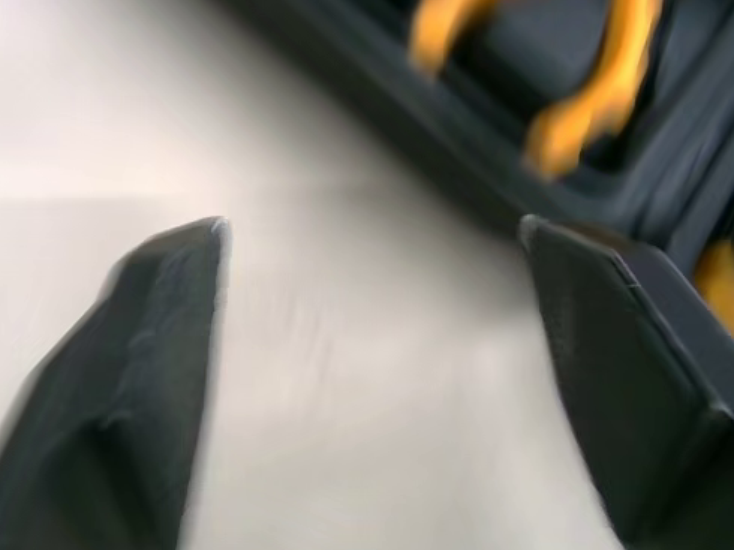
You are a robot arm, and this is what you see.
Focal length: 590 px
**Which is nearest the camera out of the surface at (665, 71) and the surface at (324, 435)?**
surface at (324, 435)

**Would you say the surface at (614, 132) lies more than 80 mm from where the camera is?**
yes

**Less than 200 mm between the lens and the surface at (448, 312)?**
yes

**Say the depth of the surface at (195, 66). Answer in mm. Leave out the unit.**
130

**need distance the surface at (496, 155) to the surface at (614, 132)
Answer in mm. Leave out the unit.**
29

**how about the surface at (271, 120), is it farther than 80 mm from the camera**
yes

**At what distance from the camera does the surface at (496, 155) appear? Answer in mm. Leave out the unit.**
119

**Calculate the distance from the surface at (324, 435) to the surface at (448, 312). Answer in mm. Leave out the unit.**
35

